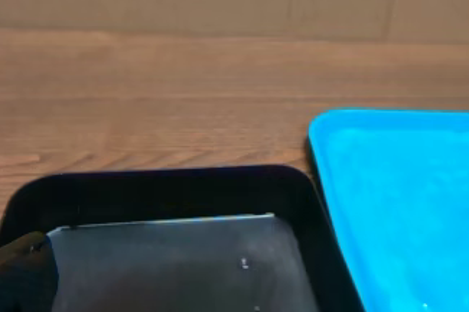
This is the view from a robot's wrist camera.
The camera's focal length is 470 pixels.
1. Determine the axial distance between the fingertips and the light blue plate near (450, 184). Report lengths in cm.
25.4 cm
2. Must the end effector translate rightward to align with the light blue plate?
yes
